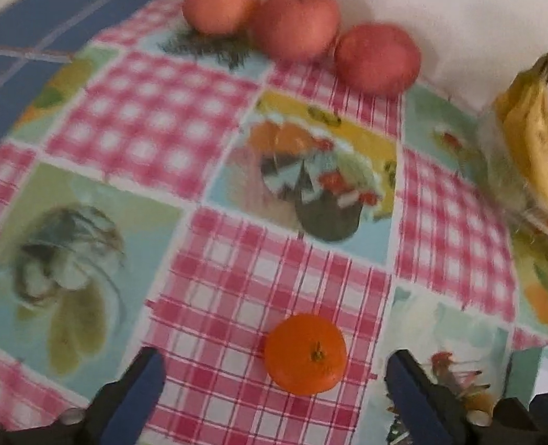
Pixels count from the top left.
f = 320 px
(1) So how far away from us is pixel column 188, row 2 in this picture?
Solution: 23.5 cm
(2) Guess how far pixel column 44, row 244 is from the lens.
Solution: 15.0 cm
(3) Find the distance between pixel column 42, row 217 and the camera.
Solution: 15.6 cm
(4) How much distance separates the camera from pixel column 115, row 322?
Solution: 14.2 cm
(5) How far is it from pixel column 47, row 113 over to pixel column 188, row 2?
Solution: 15.4 cm
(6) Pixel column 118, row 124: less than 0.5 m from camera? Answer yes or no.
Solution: Yes
